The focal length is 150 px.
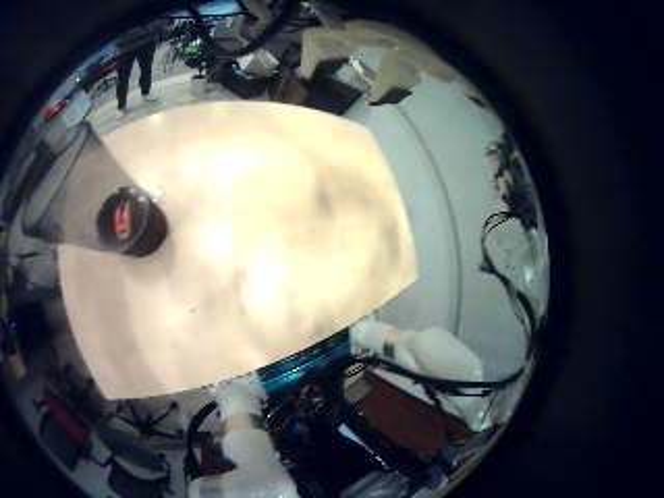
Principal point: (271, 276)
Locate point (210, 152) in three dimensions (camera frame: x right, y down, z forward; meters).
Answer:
(-0.145, -0.300, 0.298)

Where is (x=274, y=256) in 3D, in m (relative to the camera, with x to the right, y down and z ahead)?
(0.010, -0.045, 0.348)

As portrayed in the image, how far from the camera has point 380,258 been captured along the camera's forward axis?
0.458 m

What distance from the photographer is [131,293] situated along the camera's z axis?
25.7 cm

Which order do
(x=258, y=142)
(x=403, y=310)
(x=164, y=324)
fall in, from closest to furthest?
1. (x=164, y=324)
2. (x=258, y=142)
3. (x=403, y=310)

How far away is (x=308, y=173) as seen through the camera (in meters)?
0.373

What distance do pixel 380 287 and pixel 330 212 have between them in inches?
12.00

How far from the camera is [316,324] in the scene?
38.3cm

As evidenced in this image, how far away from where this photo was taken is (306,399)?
0.455m

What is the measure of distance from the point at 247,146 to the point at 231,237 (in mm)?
254

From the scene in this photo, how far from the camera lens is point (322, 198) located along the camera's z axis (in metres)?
0.386

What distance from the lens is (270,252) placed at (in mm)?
345

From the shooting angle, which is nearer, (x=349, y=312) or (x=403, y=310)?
(x=349, y=312)

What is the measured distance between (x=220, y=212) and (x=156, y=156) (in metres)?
0.235

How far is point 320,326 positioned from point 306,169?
43.2cm

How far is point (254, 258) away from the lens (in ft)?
1.097

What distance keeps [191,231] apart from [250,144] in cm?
27.6

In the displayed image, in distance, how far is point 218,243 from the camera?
1.024ft

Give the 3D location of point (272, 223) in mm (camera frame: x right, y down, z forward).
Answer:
(5, -122, 346)

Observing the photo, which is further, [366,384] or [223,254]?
[366,384]

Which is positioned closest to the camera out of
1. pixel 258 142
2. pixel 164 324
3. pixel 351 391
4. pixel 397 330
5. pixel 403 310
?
pixel 164 324

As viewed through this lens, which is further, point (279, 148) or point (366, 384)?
point (366, 384)

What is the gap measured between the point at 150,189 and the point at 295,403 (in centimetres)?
76.6
